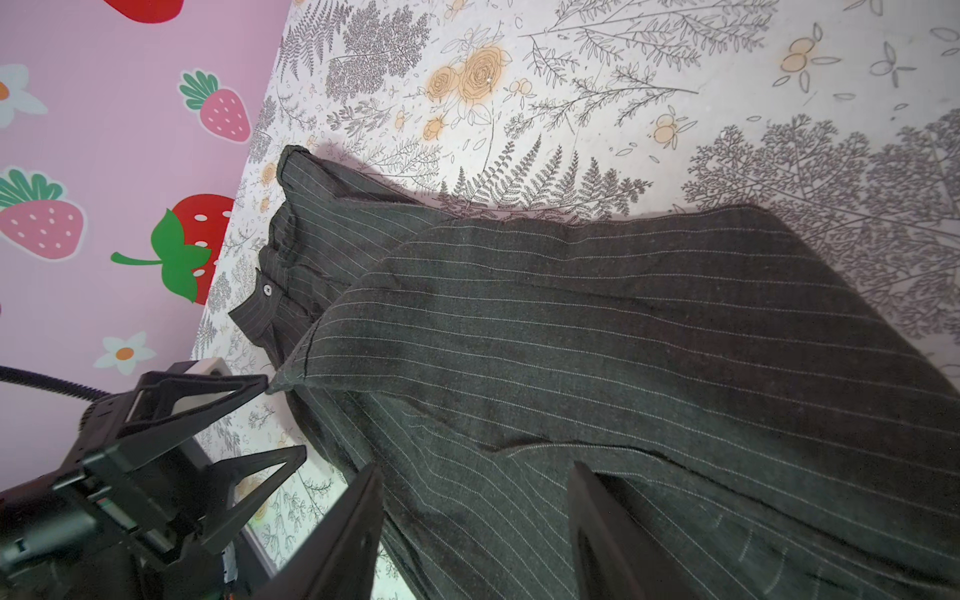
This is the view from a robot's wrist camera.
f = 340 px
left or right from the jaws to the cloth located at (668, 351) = Right.
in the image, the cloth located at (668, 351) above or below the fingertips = Above.
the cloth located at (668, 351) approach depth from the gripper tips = 7.1 cm.
